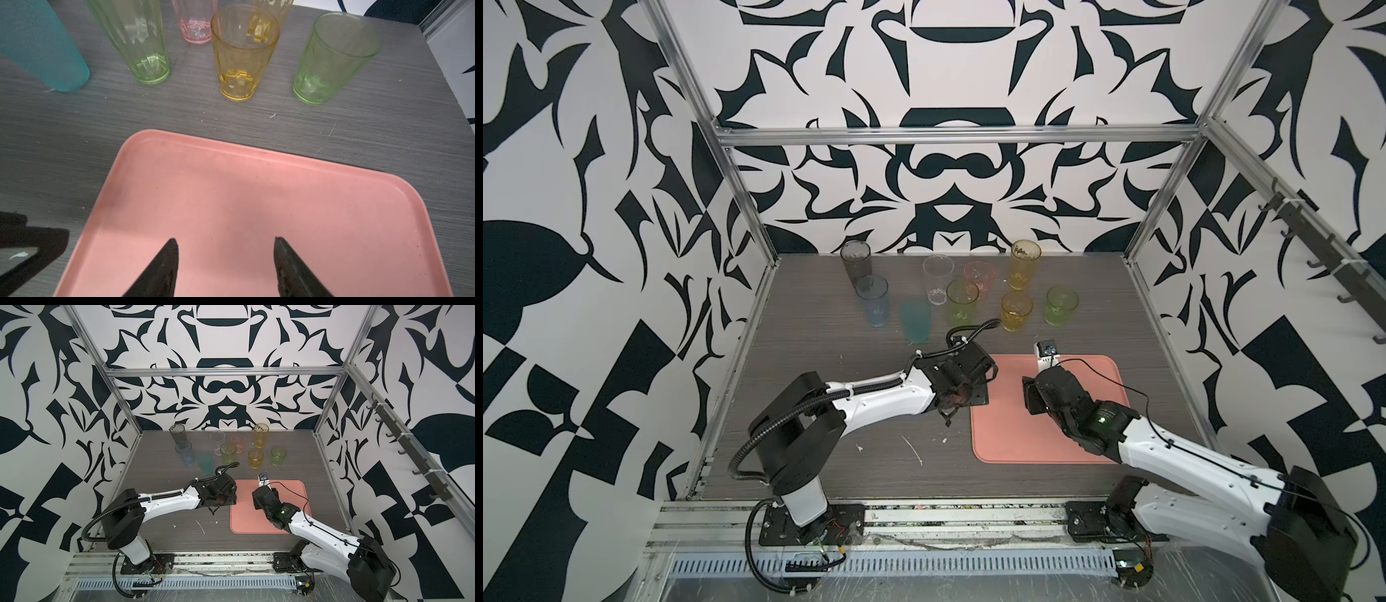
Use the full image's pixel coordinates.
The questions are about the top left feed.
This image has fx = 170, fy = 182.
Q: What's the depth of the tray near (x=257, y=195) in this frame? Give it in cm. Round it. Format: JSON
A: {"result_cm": 20}
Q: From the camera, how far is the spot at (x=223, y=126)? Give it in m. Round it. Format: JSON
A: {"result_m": 0.24}
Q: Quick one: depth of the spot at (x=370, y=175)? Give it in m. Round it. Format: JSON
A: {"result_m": 0.22}
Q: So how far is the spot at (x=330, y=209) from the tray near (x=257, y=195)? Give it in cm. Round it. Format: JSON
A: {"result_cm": 9}
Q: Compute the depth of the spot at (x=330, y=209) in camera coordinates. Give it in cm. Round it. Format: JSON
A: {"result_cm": 20}
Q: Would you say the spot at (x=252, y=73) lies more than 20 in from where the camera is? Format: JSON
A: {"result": false}
